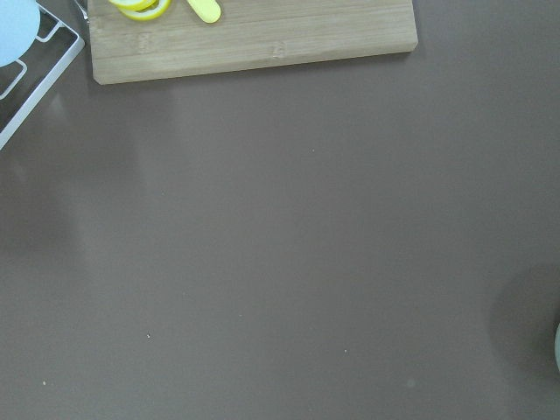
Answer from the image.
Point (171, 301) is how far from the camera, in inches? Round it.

15 inches

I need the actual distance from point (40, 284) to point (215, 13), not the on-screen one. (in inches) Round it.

12 inches

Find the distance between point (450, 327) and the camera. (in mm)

401 millimetres

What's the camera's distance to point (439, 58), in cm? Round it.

42 centimetres

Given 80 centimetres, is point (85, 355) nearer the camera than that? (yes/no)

yes

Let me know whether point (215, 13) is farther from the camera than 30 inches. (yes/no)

no

